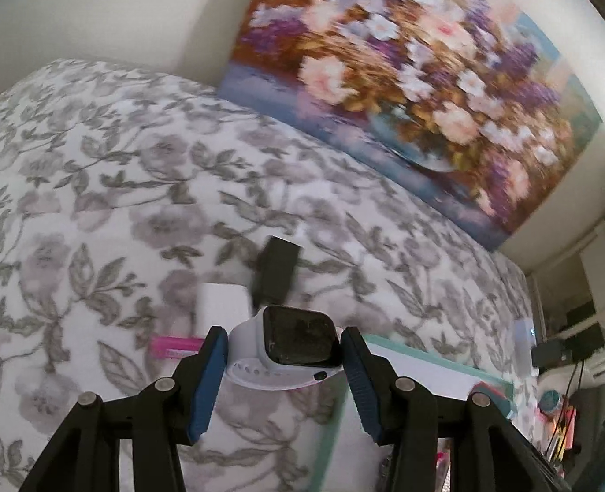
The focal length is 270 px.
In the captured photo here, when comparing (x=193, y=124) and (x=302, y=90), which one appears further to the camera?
(x=302, y=90)

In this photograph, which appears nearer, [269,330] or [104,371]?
[269,330]

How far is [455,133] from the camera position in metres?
0.347

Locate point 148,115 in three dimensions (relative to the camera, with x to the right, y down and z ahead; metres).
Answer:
(-0.214, -0.191, 0.307)

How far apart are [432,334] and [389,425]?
0.910ft

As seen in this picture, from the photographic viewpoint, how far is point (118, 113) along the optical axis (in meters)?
0.290

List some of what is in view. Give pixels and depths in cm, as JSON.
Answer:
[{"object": "white smartwatch", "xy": [292, 344], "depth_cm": 10.6}]

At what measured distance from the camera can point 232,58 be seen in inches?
13.31

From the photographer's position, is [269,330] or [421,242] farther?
[421,242]

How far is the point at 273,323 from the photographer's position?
111mm

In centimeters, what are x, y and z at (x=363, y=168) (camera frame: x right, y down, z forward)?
(9.8, -12.4, 41.2)

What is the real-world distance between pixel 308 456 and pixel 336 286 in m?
0.167

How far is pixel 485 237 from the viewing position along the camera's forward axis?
448mm

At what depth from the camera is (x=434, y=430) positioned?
50 millimetres

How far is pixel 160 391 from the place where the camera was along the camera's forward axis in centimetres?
6.2

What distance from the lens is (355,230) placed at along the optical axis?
0.328 meters

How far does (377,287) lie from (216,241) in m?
0.179

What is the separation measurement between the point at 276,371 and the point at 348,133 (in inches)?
14.92
